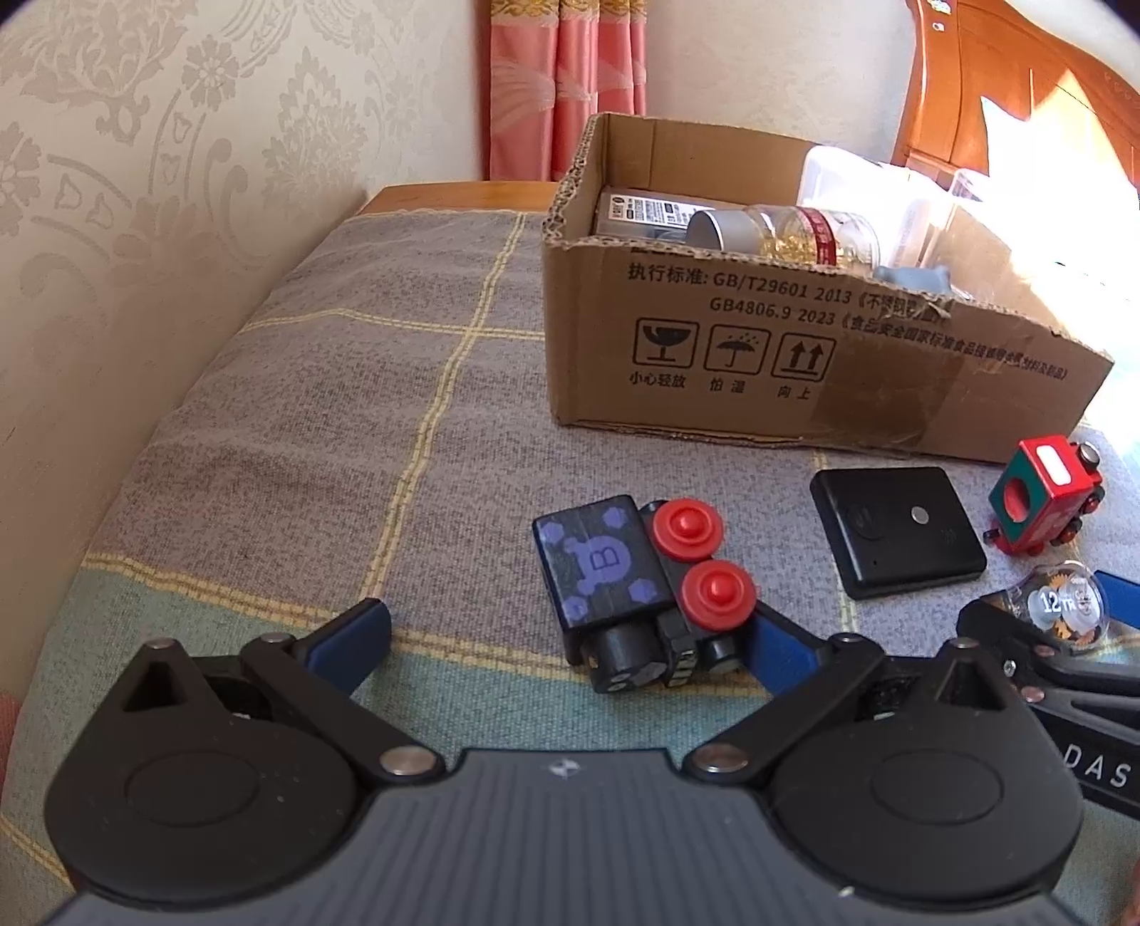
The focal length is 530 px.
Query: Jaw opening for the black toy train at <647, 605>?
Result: 0.048 meters
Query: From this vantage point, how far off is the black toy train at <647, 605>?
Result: 0.127 meters
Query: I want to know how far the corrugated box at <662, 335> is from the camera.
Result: 0.164 meters
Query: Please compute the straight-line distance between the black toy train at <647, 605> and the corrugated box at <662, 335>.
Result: 0.086 meters
